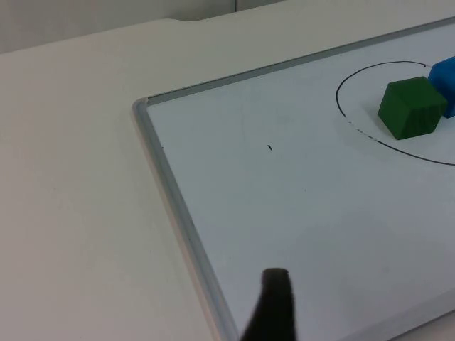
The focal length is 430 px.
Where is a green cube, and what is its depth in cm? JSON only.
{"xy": [412, 108], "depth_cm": 49.2}
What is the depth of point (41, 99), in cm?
59.7
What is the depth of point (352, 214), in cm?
45.9
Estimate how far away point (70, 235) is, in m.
0.45
